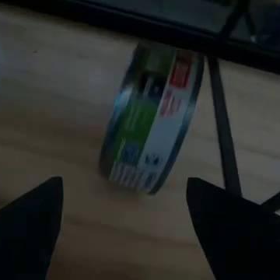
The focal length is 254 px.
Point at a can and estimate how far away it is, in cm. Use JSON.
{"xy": [152, 117], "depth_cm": 11.2}
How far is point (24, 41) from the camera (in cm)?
25.0
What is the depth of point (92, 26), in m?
0.286
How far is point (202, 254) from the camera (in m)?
0.150
